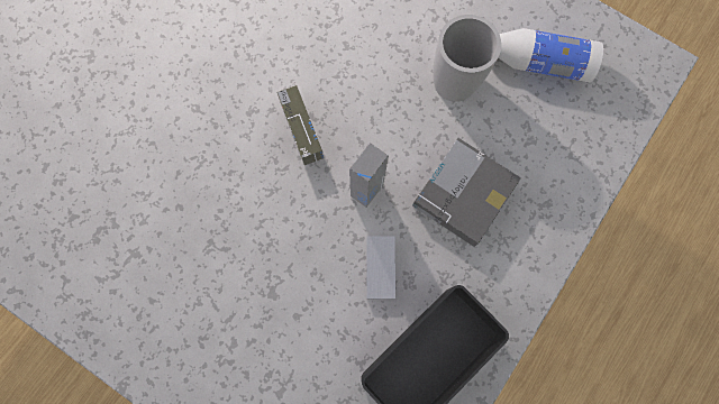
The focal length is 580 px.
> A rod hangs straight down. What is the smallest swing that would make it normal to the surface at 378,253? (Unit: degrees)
0
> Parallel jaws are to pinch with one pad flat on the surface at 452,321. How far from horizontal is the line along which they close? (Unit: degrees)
90
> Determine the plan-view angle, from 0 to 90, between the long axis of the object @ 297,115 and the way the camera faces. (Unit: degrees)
22
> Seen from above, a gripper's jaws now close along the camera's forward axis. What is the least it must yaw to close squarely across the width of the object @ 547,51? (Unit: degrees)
11
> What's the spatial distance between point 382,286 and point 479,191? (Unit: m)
0.160
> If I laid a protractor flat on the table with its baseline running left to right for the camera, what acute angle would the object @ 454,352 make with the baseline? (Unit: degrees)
44
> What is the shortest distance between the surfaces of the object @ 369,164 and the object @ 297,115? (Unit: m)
0.056
